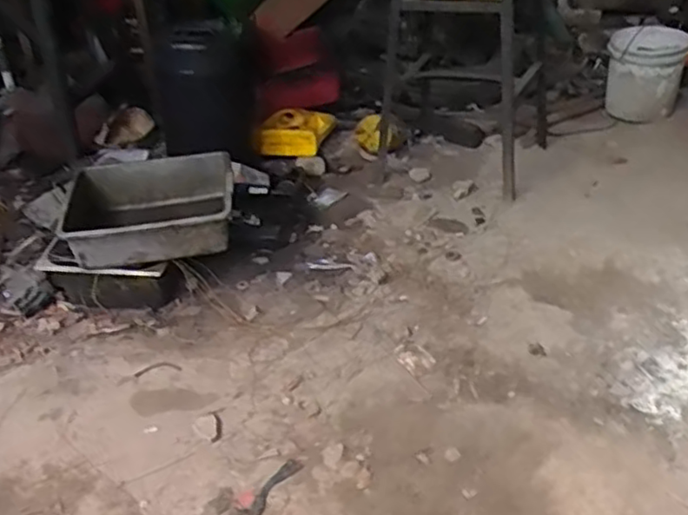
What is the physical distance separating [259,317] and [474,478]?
66.2 centimetres

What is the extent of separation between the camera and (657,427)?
1259mm

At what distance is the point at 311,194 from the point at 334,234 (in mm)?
233

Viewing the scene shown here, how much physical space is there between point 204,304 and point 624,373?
0.97 metres

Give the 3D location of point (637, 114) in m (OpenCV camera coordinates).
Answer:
(1.022, -0.499, 2.375)

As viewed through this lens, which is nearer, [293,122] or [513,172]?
[513,172]

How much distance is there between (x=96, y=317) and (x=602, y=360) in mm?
1172

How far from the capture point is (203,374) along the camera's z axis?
151.3 centimetres

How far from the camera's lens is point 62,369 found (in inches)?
60.07

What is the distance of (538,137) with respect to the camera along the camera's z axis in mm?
2315

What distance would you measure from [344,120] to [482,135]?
1.780 ft

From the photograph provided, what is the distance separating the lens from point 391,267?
1.78m

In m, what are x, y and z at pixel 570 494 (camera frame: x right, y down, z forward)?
(0.383, 0.401, 1.152)

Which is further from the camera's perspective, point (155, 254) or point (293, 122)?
point (293, 122)

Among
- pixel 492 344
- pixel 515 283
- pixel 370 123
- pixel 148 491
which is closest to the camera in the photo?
pixel 148 491

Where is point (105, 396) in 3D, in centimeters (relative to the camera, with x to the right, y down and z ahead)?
(-50.9, 29.7, 145.0)

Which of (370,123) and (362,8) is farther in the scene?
(362,8)

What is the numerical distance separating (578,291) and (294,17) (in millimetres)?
1647

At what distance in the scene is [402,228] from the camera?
194.9cm

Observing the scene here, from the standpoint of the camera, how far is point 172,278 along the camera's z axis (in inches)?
65.50

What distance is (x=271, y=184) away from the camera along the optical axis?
6.721ft

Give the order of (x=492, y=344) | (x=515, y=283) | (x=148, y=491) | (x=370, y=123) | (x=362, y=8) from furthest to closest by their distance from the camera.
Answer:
(x=362, y=8) > (x=370, y=123) > (x=515, y=283) > (x=492, y=344) > (x=148, y=491)

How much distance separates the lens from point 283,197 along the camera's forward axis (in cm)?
205.4
